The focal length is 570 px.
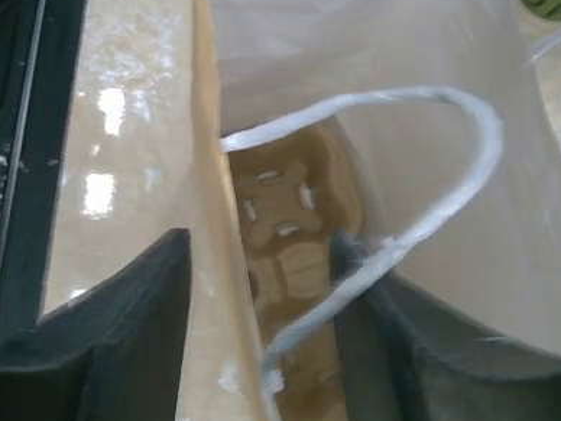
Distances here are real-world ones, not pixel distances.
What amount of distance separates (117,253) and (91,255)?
0.019m

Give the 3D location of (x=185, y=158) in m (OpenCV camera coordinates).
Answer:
(-0.075, -0.042, 0.448)

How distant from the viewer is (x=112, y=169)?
44.0 cm

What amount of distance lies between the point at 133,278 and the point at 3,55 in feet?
1.339

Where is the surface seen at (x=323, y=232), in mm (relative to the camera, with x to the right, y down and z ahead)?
(32, 16, 436)

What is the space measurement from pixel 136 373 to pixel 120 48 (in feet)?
1.391

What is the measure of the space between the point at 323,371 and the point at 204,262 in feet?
0.384

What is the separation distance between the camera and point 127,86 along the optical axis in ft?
1.490

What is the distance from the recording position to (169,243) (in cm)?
13.0

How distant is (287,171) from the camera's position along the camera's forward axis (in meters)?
0.447

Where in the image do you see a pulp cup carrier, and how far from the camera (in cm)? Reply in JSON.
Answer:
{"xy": [275, 214], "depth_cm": 44.2}

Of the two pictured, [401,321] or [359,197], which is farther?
[359,197]

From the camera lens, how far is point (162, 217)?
438 millimetres

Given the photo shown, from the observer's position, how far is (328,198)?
0.428 metres

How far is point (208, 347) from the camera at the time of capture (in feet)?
1.391

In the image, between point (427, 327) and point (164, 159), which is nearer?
point (427, 327)

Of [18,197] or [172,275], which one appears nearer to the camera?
[172,275]

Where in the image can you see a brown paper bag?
(369,33)

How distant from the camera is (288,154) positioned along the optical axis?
0.441 metres
